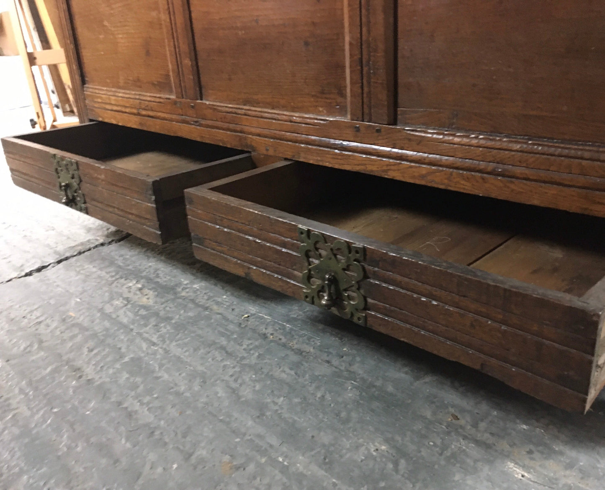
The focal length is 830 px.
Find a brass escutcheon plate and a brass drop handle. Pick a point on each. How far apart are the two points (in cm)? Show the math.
Brass escutcheon plate: at (333, 275), depth ≈ 94.1 cm
Brass drop handle: at (330, 291), depth ≈ 94.6 cm
Offset across the image ≈ 1.9 cm
Depth offset = 94.6 − 94.1 = 0.5 cm
Distance = √(offset across the image² + depth offset²) = √(1.9² + 0.5²) = 2.0 cm
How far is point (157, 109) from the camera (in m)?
1.350
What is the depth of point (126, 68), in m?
1.406
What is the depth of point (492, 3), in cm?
85.5
